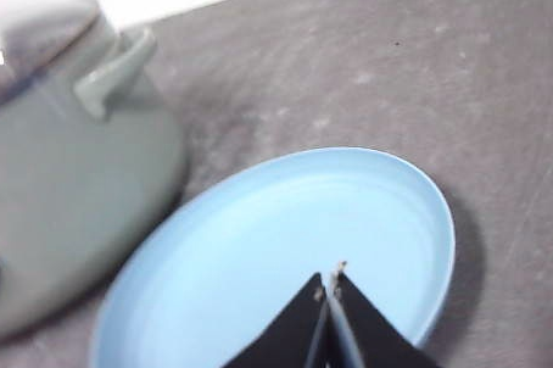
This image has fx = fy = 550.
The approach depth from the fingertips to the plate at (217, 271) is about 175 mm.
For alignment with the plate at (217, 271), the direction of travel is left.
